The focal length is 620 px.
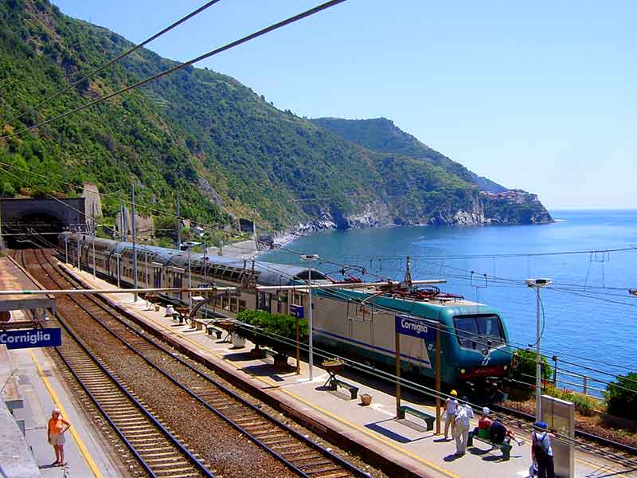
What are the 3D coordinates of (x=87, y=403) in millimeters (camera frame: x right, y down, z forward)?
(-7074, 5046, 19062)

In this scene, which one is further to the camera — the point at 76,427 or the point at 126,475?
the point at 76,427

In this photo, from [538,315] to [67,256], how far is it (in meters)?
60.3

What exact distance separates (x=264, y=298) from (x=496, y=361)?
473 inches

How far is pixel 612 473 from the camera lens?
13.8 m

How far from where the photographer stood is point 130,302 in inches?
1642

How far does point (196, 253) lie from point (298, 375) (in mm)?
20097

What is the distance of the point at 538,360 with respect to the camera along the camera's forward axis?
578 inches

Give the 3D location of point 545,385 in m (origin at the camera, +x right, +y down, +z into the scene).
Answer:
(7.53, 4.88, 20.64)

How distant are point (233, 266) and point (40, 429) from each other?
1705 cm

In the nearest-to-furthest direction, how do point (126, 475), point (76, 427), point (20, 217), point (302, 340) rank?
point (126, 475) → point (76, 427) → point (302, 340) → point (20, 217)

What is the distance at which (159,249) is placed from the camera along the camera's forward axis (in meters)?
46.6

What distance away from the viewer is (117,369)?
77.8 ft

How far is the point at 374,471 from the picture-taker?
1365 centimetres

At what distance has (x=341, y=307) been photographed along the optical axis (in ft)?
78.7

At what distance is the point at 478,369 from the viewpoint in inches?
775

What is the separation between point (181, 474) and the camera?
13523 mm

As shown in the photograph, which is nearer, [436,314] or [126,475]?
[126,475]

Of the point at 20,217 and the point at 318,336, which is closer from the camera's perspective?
the point at 318,336

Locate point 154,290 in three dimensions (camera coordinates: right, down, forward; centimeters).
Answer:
(-361, 113, 1365)

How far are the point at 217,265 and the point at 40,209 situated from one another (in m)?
54.0

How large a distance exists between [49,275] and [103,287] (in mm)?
8236

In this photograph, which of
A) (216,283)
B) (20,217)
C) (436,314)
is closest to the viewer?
(436,314)
